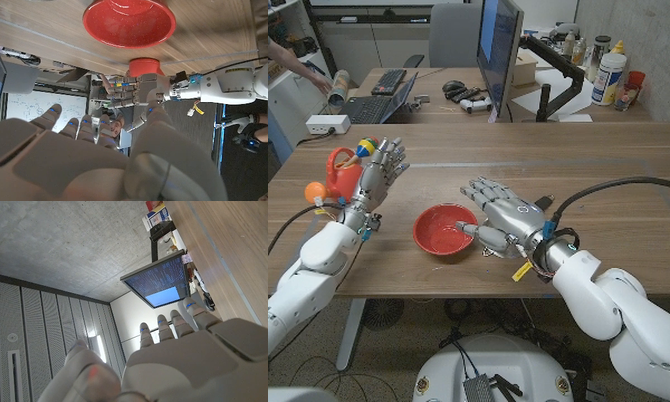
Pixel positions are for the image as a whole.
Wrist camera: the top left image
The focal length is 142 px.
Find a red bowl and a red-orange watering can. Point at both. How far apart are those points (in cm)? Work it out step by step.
Red bowl: at (128, 18), depth ~ 30.2 cm
Red-orange watering can: at (145, 67), depth ~ 57.2 cm
Difference across the image ~ 9.6 cm
Depth difference = 57.2 - 30.2 = 27.0 cm
Straight-line distance = sqrt(difference across the image**2 + depth difference**2) = sqrt(9.6**2 + 27.0**2) = 28.7 cm
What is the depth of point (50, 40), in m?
0.489
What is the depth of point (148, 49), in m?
0.475
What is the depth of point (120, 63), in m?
0.669
